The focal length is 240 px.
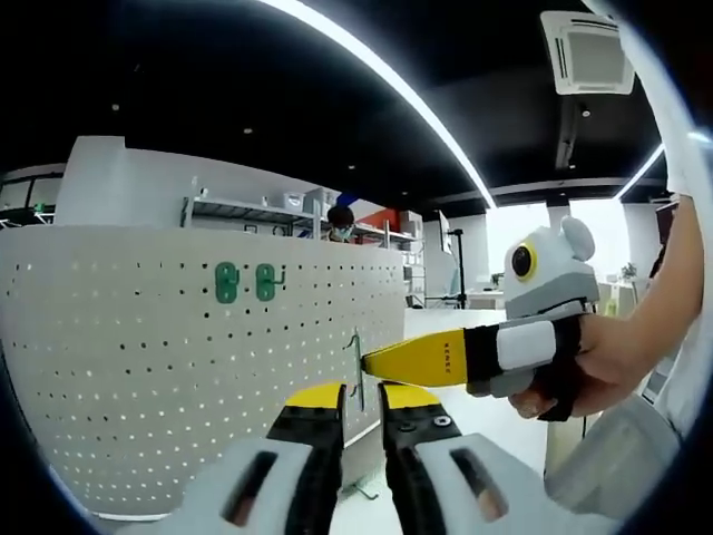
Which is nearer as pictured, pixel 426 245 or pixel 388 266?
pixel 388 266

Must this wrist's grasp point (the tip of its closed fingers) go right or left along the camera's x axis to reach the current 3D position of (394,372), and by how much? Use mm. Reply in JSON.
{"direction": "right", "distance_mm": 20}

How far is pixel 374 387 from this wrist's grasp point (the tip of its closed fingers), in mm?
348

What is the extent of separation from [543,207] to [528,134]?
103.01 inches

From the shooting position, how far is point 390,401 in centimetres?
8.4

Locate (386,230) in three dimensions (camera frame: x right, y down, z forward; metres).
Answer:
(0.425, -0.671, 3.694)

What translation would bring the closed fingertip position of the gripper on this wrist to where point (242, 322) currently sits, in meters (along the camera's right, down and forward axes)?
(-0.130, 0.007, 0.116)

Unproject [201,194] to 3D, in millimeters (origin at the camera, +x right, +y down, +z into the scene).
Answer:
(-1469, -724, 1745)

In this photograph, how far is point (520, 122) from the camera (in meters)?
2.10

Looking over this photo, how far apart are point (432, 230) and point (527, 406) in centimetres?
549.9

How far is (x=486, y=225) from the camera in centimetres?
487.2

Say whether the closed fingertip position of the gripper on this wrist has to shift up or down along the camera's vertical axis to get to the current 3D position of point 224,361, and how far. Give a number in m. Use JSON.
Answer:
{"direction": "down", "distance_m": 0.049}

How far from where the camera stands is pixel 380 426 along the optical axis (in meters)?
0.42

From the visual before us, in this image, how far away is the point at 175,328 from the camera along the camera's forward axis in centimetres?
18.0

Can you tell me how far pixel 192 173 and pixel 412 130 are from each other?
276.1 cm

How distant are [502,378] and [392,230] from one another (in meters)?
4.68

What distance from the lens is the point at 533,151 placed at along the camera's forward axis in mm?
2700

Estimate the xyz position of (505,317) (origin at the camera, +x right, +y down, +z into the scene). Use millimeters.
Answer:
(1001, 306, 1376)

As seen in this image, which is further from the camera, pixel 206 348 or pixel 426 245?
pixel 426 245

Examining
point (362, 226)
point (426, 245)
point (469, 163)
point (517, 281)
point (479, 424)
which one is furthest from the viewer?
point (426, 245)

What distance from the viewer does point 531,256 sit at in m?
0.14

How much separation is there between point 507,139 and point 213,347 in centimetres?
391.2

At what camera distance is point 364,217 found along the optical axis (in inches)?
171.56

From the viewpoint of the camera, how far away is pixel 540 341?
87 millimetres

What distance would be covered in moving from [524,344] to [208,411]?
29.7 centimetres

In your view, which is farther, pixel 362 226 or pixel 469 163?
pixel 362 226

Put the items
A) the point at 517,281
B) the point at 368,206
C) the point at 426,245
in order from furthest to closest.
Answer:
1. the point at 426,245
2. the point at 368,206
3. the point at 517,281
